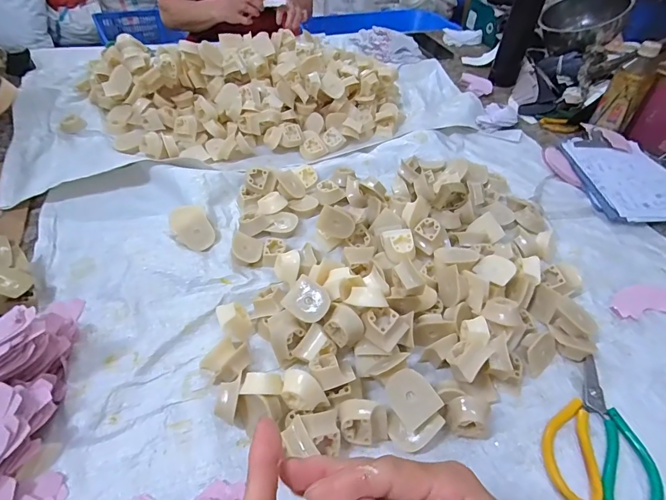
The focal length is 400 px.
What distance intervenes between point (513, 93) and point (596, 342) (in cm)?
67.2

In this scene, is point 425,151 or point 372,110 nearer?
point 425,151

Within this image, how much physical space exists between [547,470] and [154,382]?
1.332ft

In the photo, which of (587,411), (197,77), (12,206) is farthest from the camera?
(197,77)

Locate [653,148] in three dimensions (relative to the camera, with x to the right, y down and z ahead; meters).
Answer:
(0.637, -0.201, 0.788)

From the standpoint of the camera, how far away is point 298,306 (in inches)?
17.02

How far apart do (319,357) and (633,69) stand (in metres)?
0.775

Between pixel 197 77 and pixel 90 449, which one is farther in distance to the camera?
pixel 197 77

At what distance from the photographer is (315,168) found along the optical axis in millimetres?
663

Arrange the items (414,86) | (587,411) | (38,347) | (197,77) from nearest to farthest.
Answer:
(38,347), (587,411), (197,77), (414,86)

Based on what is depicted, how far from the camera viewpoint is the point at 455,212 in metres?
0.588

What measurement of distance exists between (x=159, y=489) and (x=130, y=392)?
0.338 ft

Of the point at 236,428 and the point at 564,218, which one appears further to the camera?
the point at 564,218

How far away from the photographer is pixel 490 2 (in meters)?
1.120

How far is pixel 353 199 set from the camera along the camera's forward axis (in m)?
0.615

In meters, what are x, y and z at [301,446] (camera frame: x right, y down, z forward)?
(-0.028, 0.176, 0.355)

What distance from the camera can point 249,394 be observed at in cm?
38.2

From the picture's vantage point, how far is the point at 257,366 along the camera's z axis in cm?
44.3

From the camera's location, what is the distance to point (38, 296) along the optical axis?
1.569ft

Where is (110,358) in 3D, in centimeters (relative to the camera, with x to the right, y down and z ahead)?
(-24.1, 11.7, 43.0)

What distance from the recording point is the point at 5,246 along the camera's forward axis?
1.563 feet

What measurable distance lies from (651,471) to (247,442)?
1.281 feet

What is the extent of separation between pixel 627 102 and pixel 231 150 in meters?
0.734
